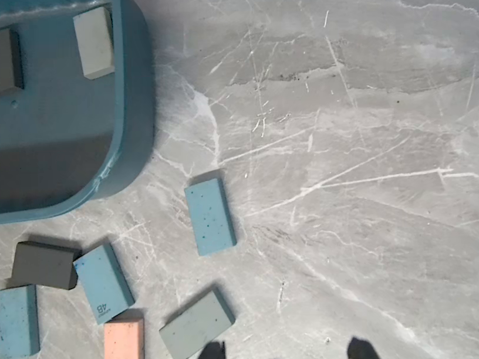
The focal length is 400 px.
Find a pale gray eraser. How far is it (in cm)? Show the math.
Location: (91, 23)
Opposite edges: (90, 10), (101, 76)
Span in pixels = sqrt((101 - 90)^2 + (76 - 10)^2) = 67 px
Real span ≈ 4.8 cm
Depth = focal length * real span / span in pixels = 400 * 4.8 / 67 = 28.7 cm
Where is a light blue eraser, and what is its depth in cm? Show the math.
Location: (99, 270)
Opposite edges: (90, 252), (117, 313)
Span in pixels = sqrt((117 - 90)^2 + (313 - 252)^2) = 67 px
Real span ≈ 4.3 cm
Depth = focal length * real span / span in pixels = 400 * 4.3 / 67 = 25.7 cm
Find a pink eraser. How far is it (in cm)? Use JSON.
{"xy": [122, 331], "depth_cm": 26.4}
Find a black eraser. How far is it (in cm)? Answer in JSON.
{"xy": [2, 43], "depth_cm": 29.7}
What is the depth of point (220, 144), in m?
0.281
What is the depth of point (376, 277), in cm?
25.8
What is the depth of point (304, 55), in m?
0.281
